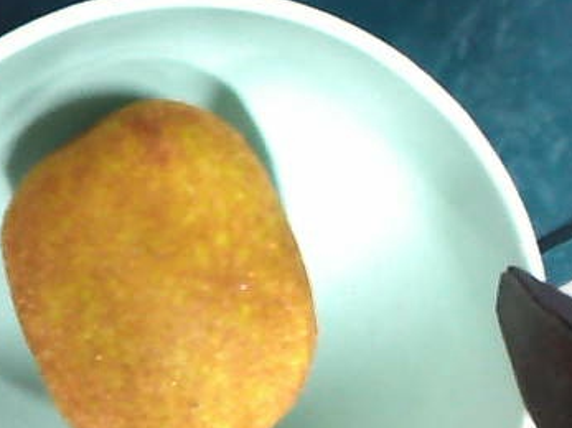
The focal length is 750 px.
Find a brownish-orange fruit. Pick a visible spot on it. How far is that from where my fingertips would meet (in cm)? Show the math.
Where the fingertips would meet: pixel (231, 291), depth ≈ 12.3 cm
Brownish-orange fruit: pixel (159, 280), depth ≈ 13.6 cm
Ahead = object depth - fingertip depth = 13.6 - 12.3 = 1.3 cm
Right of the fingertips ≈ -1.3 cm
Down from the fingertips ≈ 0.1 cm
Distance = sqrt(ahead^2 + right^2 + down^2) = sqrt(1.3^2 + (-1.3)^2 + 0.1^2) = 1.8 cm
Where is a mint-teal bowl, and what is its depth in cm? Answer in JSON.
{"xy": [394, 195], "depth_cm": 16.6}
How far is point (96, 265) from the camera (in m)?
0.135
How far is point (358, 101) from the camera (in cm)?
15.9
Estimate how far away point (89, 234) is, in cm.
13.5
